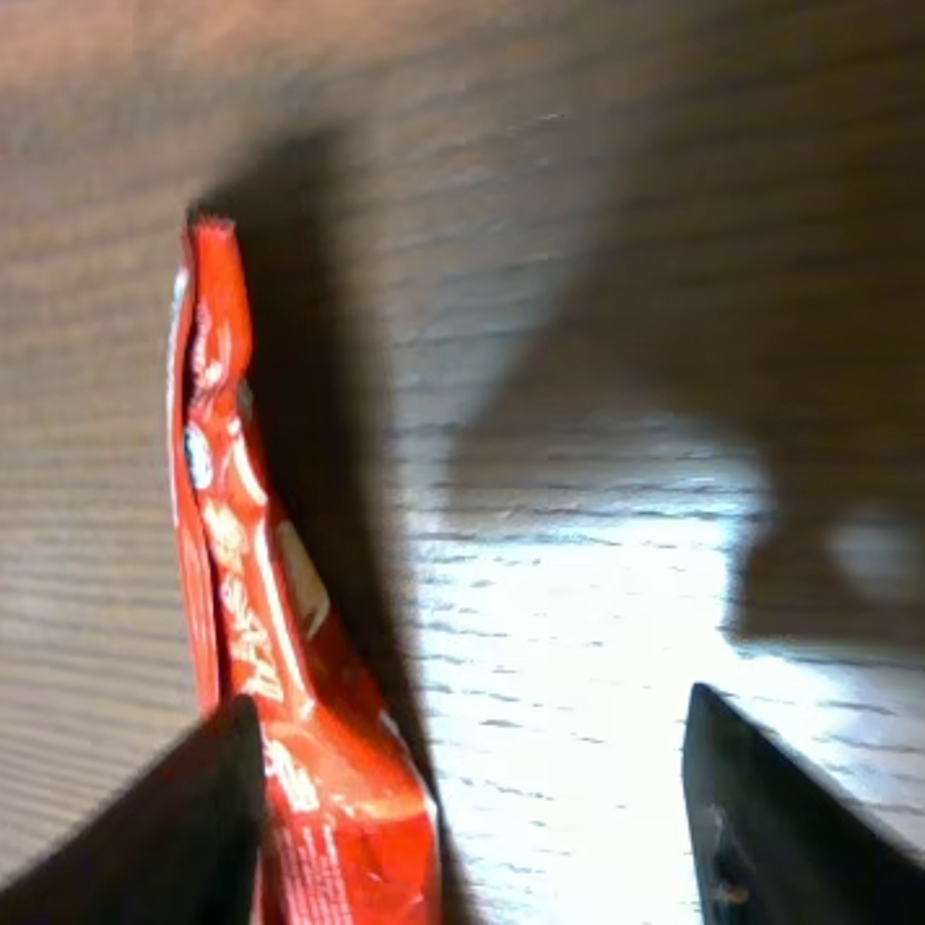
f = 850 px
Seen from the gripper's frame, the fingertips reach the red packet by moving 1.6 cm left, 4.3 cm down and 2.0 cm forward.
